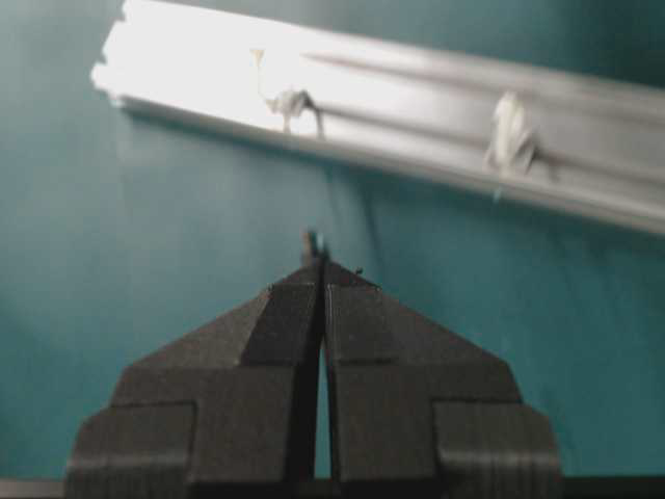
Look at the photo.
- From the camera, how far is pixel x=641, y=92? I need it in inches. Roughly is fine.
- approx. 13 inches
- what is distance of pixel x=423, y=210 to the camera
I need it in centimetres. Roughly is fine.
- approx. 35 centimetres
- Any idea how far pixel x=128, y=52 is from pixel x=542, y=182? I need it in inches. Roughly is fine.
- approx. 11 inches
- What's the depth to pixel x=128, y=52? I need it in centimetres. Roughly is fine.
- approx. 44 centimetres
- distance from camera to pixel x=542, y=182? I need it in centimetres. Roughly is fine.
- approx. 33 centimetres
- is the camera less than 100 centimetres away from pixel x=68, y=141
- yes
